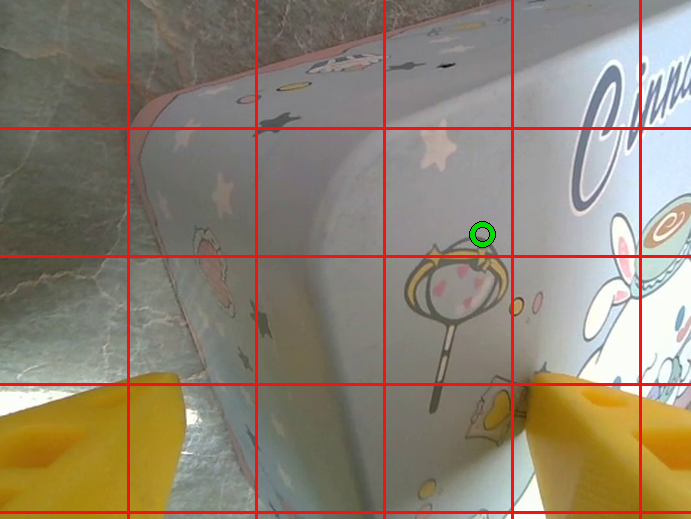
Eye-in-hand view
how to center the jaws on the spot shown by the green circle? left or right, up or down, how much That's 0.018 metres to the right and 0.038 metres up.
